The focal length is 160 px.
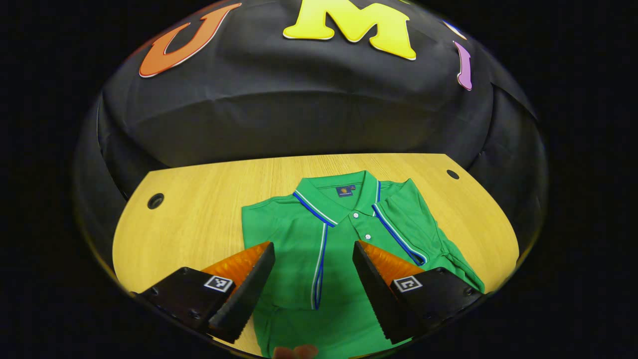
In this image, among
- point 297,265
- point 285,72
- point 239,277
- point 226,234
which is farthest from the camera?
point 285,72

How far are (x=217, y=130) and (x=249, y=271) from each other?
1.122 ft

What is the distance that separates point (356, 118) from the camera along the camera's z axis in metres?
0.345

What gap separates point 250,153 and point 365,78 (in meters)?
0.337

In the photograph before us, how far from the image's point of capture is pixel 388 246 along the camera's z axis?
0.196 metres

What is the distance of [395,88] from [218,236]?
0.500 metres

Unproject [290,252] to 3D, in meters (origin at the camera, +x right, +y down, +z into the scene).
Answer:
(-0.035, 0.101, 0.185)

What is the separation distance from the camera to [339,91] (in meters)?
0.288

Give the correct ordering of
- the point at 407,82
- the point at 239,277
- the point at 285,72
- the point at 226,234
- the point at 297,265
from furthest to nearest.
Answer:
the point at 407,82 → the point at 285,72 → the point at 226,234 → the point at 297,265 → the point at 239,277

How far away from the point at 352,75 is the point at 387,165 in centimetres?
26.5

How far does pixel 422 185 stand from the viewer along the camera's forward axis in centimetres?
32.5

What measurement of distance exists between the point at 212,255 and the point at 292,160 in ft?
0.946

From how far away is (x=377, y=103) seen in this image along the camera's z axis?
12.63 inches

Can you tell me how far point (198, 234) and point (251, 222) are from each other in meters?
0.099

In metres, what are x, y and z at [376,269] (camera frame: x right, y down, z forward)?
(0.042, 0.069, 0.092)

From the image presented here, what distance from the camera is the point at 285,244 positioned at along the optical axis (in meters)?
0.195

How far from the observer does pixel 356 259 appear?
12.9 cm

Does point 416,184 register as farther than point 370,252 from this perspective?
Yes

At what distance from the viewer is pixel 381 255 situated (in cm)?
11.0

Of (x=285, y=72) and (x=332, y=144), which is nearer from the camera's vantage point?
(x=285, y=72)

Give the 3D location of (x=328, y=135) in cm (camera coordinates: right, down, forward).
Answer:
(2.5, -13.0, 37.1)

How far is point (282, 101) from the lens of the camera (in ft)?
0.934

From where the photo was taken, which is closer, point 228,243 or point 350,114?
point 228,243
